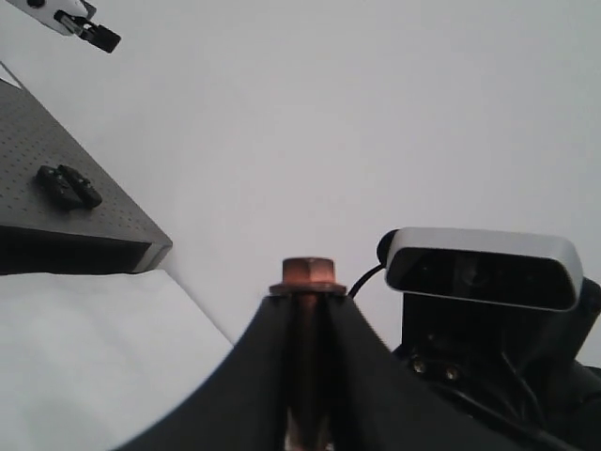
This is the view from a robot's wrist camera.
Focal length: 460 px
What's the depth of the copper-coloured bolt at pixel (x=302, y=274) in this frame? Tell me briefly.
I'd estimate 0.110 m.
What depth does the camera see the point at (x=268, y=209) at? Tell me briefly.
Around 0.892 m.
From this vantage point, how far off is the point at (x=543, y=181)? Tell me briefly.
0.716 m from the camera.
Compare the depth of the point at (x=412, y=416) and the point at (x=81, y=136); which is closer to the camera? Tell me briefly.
Looks like the point at (x=412, y=416).
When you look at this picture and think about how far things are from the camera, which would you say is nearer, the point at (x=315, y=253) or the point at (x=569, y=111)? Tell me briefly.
It looks like the point at (x=569, y=111) is nearer.
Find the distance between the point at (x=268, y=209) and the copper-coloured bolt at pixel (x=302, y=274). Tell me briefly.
Best guess: 0.784 m.
